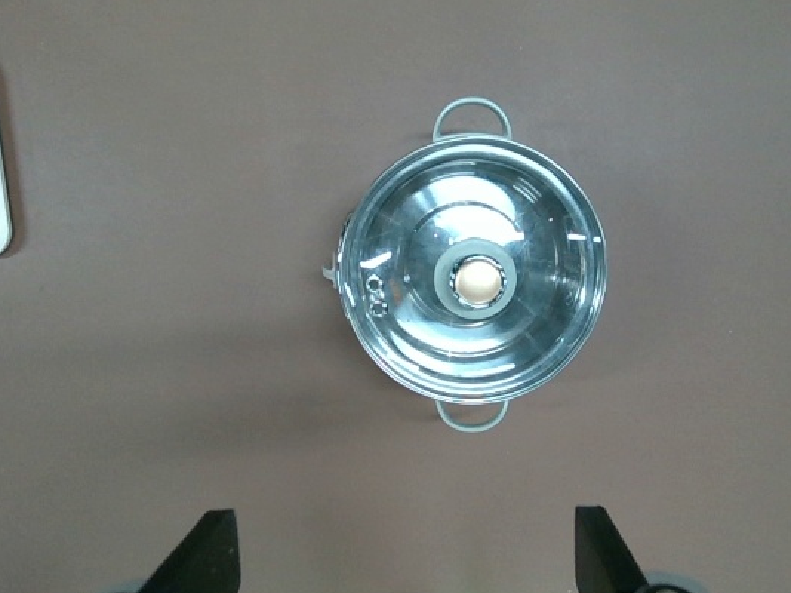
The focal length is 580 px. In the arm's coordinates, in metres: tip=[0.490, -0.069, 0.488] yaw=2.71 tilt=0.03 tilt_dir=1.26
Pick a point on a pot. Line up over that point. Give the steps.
Pot: at (465, 273)
Where the gripper would land: (428, 306)
Error right in the image ~ 0.032 m
Error up in the image ~ 0.043 m
Image right, in the arm's axes = (cos(yaw), sin(yaw)) = (cos(2.71), sin(2.71)) = (-0.908, 0.418)
Image up, in the arm's axes = (-sin(yaw), cos(yaw)) = (-0.418, -0.908)
Move = error right * image right + error up * image up = 0.032 * (-0.908, 0.418) + 0.043 * (-0.418, -0.908) = (-0.047, -0.026) m
New position = tip + move = (0.490, -0.069) + (-0.047, -0.026) = (0.443, -0.095) m
Distance to move = sqrt((-0.047)**2 + (-0.026)**2) = 0.054 m
Already lined up (within 0.02 m)? 0.054 >= 0.02, so no
